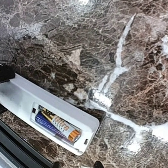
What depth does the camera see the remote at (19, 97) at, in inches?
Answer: That's 6.2 in.
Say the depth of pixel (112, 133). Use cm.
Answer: About 15.1 cm.
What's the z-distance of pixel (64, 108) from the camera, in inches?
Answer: Close to 5.8 in.
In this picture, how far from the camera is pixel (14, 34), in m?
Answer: Approximately 0.172 m.
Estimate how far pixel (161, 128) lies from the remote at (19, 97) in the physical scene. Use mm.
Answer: Around 135 mm, point to point.
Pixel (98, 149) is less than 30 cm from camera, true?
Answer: yes
